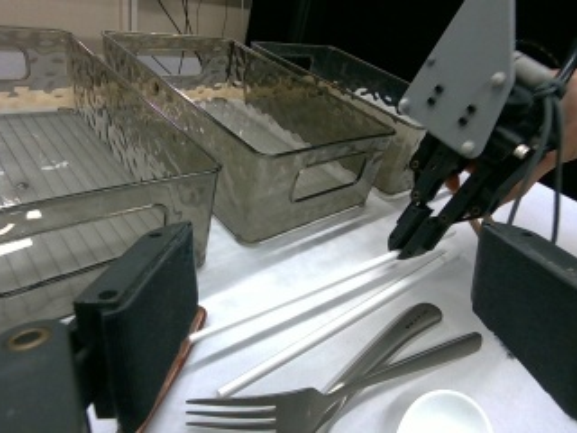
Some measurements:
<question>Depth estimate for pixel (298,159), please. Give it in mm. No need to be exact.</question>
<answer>267 mm.</answer>
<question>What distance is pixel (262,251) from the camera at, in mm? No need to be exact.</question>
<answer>290 mm.</answer>
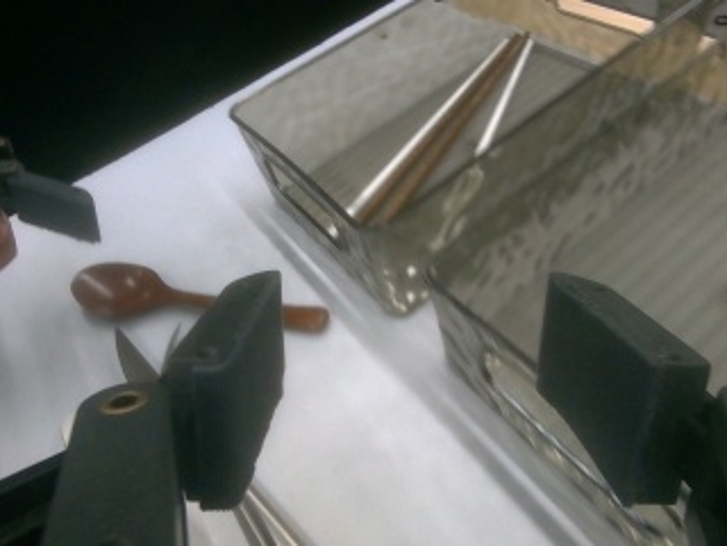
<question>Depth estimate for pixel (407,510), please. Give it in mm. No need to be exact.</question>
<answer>217 mm.</answer>
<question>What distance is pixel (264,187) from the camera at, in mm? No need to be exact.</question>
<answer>375 mm.</answer>
